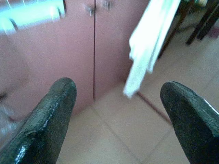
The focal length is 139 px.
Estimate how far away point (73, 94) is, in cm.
9.5
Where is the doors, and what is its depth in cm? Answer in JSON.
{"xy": [79, 51], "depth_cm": 45.8}
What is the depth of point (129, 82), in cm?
71.3
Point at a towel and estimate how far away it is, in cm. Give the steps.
Location: (150, 44)
Edges: (129, 38), (160, 51)
Span in pixels = √((160 - 129)² + (51 - 38)²) = 34 px
Real span ≈ 14.5 cm
Depth = focal length · real span / span in pixels = 139 · 14.5 / 34 = 59.3 cm
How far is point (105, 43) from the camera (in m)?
0.530
